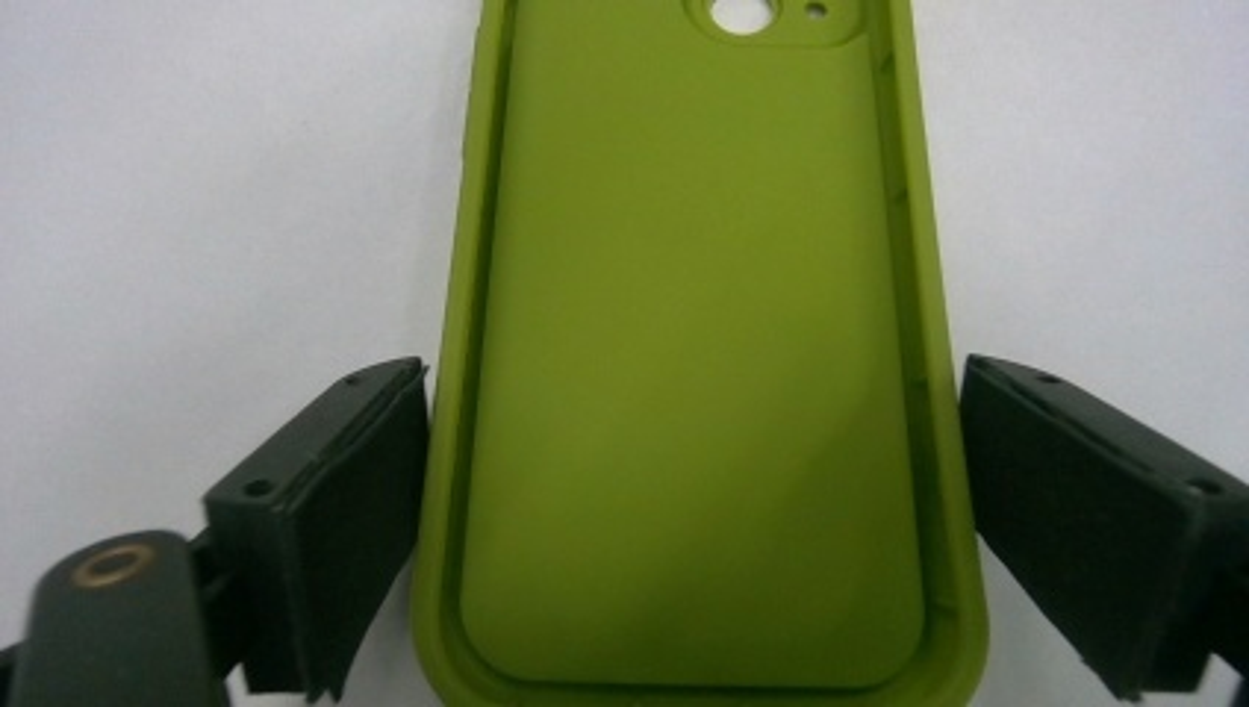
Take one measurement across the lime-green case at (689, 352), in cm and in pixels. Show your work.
Real size ≈ 6.9 cm
Edge pixels: (443, 352), (947, 352)
Size in the image = 947 - 443 = 504 px
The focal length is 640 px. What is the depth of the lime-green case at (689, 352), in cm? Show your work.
Depth = focal length · real size / size in the image = 640 · 6.9 / 504 = 8.8 cm
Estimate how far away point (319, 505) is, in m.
0.062
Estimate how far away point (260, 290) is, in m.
0.109
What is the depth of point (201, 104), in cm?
12.0
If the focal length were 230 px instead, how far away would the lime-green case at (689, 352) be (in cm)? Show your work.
Depth = focal length · real size / size in the image = 230 · 6.9 / 504 = 3.1 cm
